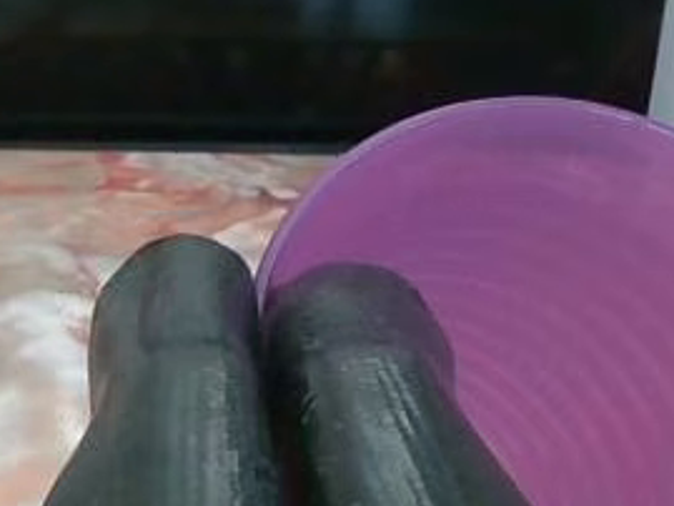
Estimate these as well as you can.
depth diff the spot at pixel (x=620, y=211) - the spot at pixel (x=384, y=462): 65 mm
farther of the spot at pixel (x=492, y=239) and the spot at pixel (x=387, y=316): the spot at pixel (x=492, y=239)
Distance (the spot at pixel (x=384, y=462), the spot at pixel (x=492, y=239)): 72 mm
3D dist the spot at pixel (x=479, y=216) to the spot at pixel (x=667, y=276): 25 mm
